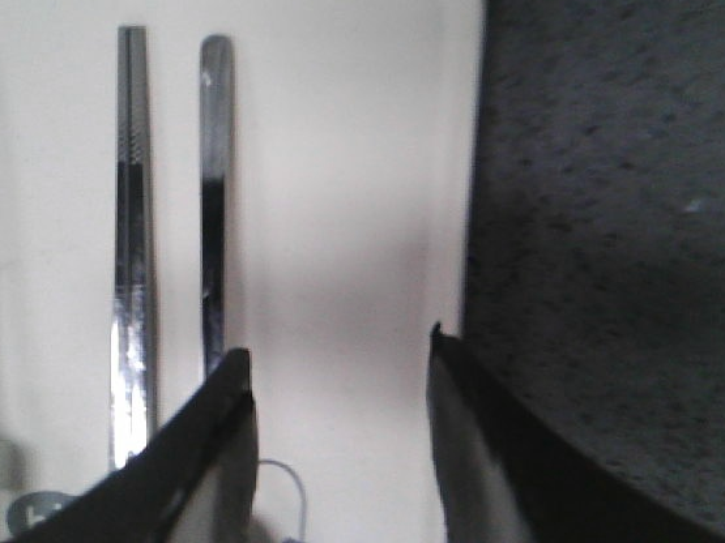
Estimate how far the spoon handle at [214, 178] sits to the left or right of the gripper tips.
1: left by 3.7 cm
2: right by 3.7 cm
Answer:
1: left by 3.7 cm
Would moving the gripper 3.4 cm in its pointing direction leave it still before the spoon handle at [214, 178]?
1: Yes
2: No
Answer:
1: Yes
Up or down, going by the wrist camera, to point the end effector at the spoon handle at [214, 178]?
1: down
2: up
Answer:
2: up
